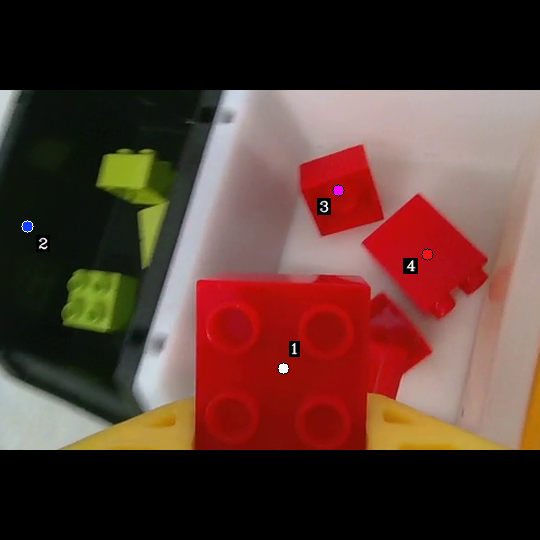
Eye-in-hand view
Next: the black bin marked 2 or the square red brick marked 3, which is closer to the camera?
the square red brick
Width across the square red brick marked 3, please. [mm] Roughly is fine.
31 mm
